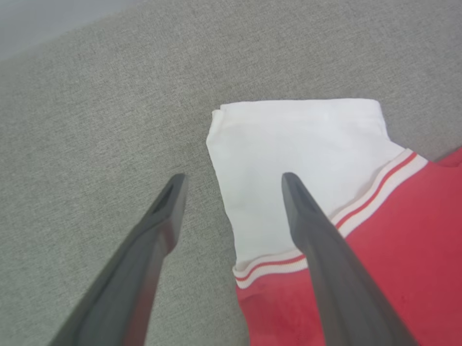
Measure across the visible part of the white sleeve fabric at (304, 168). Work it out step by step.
Actual size ≈ 14.8 cm
Edges: (220, 189), (399, 146)
Size in pixels = √((399 - 220)² + (189 - 146)²) = 184 px
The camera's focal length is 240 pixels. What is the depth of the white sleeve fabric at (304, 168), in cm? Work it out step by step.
Depth = focal length × actual size / size in pixels = 240 × 14.8 / 184 = 19.3 cm
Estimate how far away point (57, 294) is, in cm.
15.9
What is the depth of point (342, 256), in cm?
6.5
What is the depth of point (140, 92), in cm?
19.0
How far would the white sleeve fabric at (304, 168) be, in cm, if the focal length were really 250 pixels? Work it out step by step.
Depth = focal length × actual size / size in pixels = 250 × 14.8 / 184 = 20.1 cm
